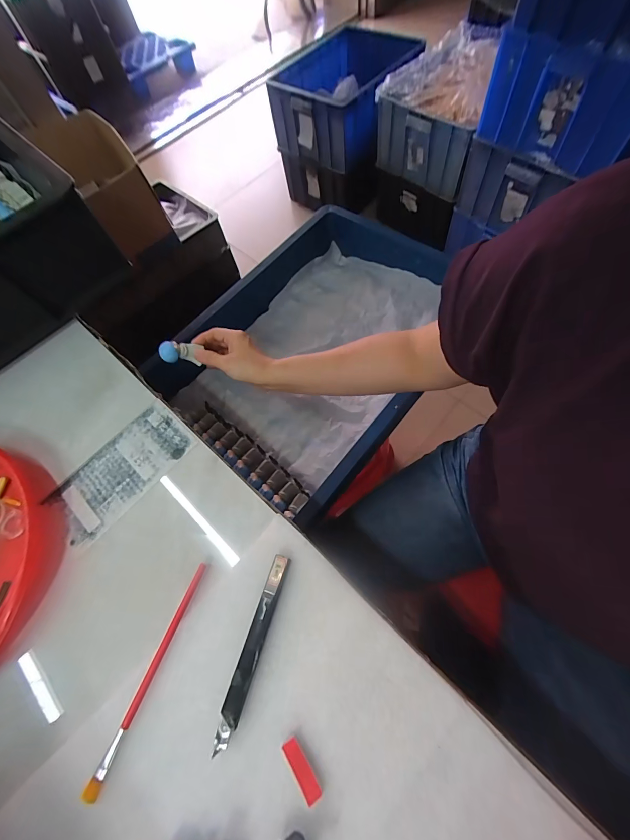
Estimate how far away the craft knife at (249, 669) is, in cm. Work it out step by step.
Edges: (285, 556), (214, 756)
True size parallel to the image plane ≈ 17.0 cm
Size in the image = sqrt((285 - 214)^2 + (756 - 556)^2) = 212 px
Focal length ≈ 330 px
Depth = focal length * true size / size in the image = 330 * 17.0 / 212 = 26.5 cm
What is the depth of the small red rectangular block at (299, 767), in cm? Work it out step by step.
Edges: (288, 739), (317, 802)
True size parallel to the image plane ≈ 4.9 cm
Size in the image = sqrt((317 - 288)^2 + (802 - 739)^2) = 69 px
Depth = focal length * true size / size in the image = 330 * 4.9 / 69 = 23.4 cm
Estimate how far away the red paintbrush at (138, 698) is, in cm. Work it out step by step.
Edges: (206, 563), (86, 803)
True size parallel to the image plane ≈ 21.7 cm
Size in the image = sqrt((206 - 86)^2 + (803 - 563)^2) = 268 px
Depth = focal length * true size / size in the image = 330 * 21.7 / 268 = 26.7 cm
